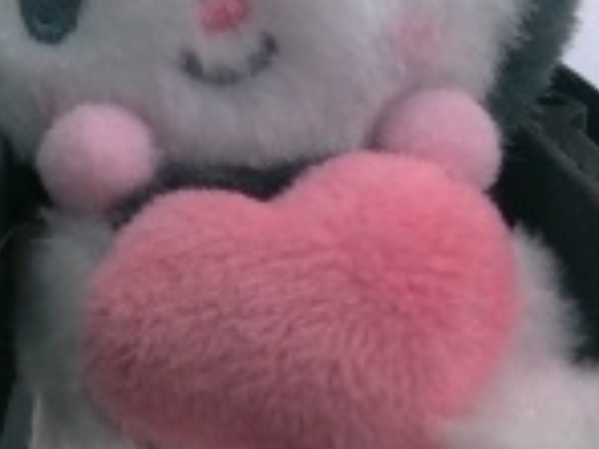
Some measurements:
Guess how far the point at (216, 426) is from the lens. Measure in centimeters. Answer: Around 6.9 centimeters.
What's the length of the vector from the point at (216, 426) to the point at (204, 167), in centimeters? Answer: 2.7 centimeters or so.
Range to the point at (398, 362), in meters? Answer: The point at (398, 362) sits about 0.068 meters away.
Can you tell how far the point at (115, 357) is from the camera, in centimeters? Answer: Somewhere near 7.0 centimeters.
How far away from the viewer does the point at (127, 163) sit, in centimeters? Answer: 8.3 centimeters.
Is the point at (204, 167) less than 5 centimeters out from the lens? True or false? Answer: false
